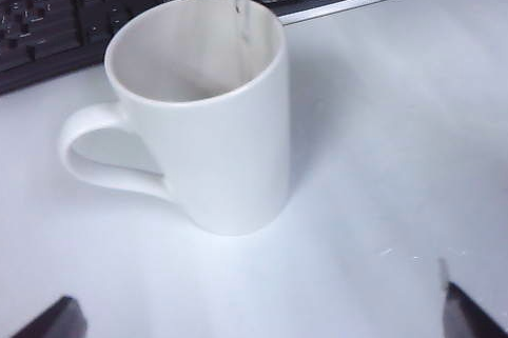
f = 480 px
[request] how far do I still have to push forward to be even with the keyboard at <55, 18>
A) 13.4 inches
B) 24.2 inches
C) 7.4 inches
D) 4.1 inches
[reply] A
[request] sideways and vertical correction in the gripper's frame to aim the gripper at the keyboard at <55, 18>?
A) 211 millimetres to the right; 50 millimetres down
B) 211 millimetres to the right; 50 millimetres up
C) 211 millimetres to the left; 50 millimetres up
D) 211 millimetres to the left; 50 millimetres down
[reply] D
